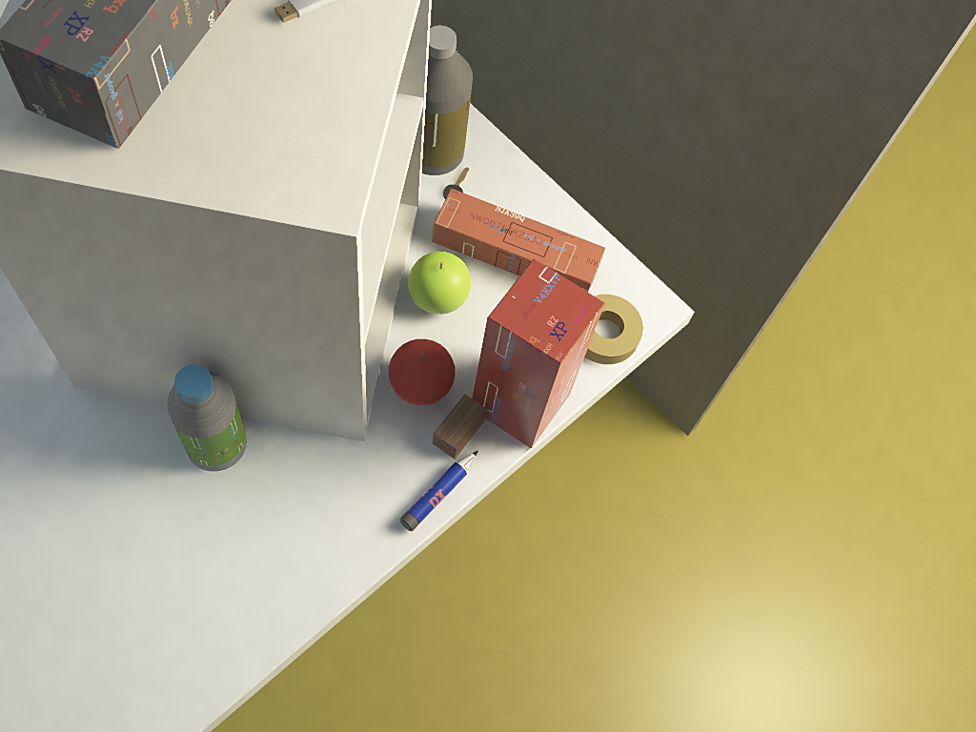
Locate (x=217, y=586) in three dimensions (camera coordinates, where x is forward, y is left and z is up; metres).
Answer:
(0.965, 0.240, -0.196)

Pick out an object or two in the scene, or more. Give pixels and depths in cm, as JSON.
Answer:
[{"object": "USB stick", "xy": [299, 8], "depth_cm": 78.0}]

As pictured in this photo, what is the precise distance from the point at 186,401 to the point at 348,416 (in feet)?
0.50

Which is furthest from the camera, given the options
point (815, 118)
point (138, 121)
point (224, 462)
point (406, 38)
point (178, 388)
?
point (815, 118)

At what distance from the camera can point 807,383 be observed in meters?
2.00

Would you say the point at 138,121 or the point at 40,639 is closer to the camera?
the point at 138,121

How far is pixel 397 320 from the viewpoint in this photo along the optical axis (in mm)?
1096

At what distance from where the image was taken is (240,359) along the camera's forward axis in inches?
36.01

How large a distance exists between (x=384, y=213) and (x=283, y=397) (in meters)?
0.19

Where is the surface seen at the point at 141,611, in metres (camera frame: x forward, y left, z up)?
(0.950, 0.303, -0.215)

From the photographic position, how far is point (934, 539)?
1.88 m

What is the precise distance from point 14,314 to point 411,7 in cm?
52.9

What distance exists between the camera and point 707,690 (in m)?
1.74

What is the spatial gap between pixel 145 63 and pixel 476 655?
1.23 m

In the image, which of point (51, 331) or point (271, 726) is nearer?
point (51, 331)

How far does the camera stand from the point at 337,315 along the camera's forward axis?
81.2 centimetres

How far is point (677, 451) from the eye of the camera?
1.91 metres

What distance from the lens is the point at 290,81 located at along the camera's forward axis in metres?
0.76
